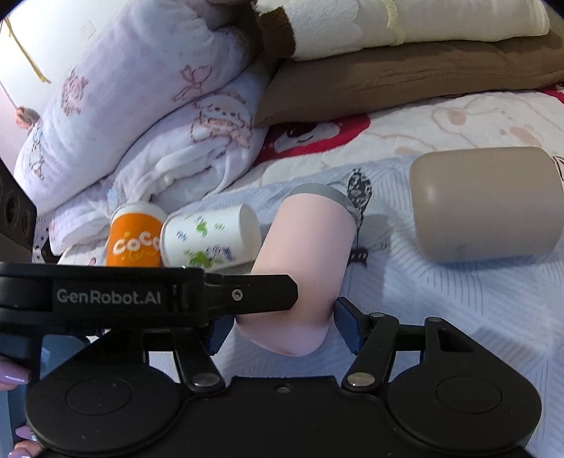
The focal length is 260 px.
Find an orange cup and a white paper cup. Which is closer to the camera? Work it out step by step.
Orange cup: pixel (134, 240), depth ~ 27.5 cm
White paper cup: pixel (220, 239), depth ~ 22.1 cm
Comparison: 22.1 < 27.5
Answer: white paper cup
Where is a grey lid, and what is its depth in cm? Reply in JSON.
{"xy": [310, 188], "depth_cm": 15.5}
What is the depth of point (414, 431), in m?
0.037
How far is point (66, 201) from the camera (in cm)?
44.6
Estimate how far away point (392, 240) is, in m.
0.199
